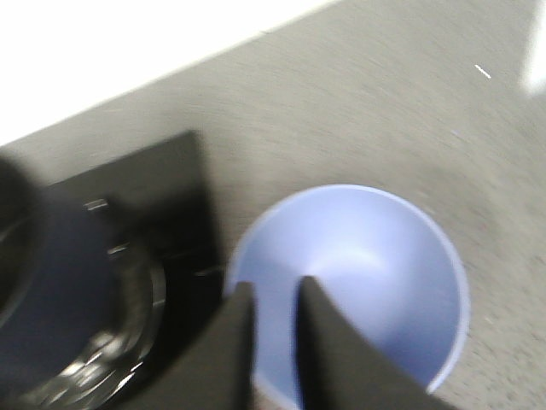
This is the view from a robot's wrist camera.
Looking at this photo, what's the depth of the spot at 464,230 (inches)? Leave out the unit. 13.0
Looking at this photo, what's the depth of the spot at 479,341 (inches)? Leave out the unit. 11.5
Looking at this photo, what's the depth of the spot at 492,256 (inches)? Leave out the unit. 12.4
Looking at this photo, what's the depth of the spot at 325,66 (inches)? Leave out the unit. 18.2
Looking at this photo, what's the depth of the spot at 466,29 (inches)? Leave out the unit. 16.8
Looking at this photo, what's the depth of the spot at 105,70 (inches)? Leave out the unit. 19.5
